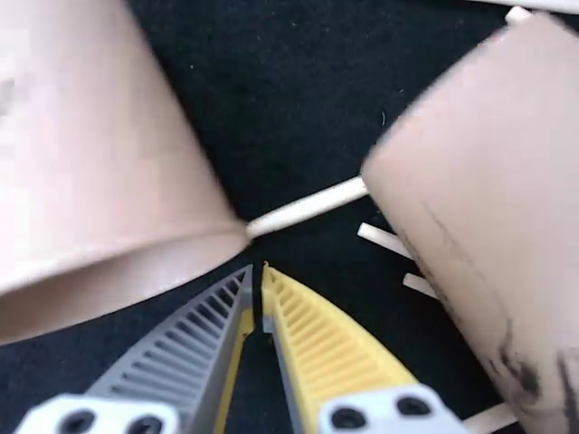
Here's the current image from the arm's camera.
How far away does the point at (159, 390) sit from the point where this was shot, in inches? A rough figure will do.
3 in from the camera.
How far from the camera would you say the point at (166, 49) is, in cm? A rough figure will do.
Approximately 13 cm.
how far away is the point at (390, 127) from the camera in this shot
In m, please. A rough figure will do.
Roughly 0.13 m from the viewpoint.
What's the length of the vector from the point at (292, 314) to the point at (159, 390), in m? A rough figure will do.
Best guess: 0.04 m.
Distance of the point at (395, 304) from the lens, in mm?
It's 131 mm away.
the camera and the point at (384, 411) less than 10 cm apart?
Yes.
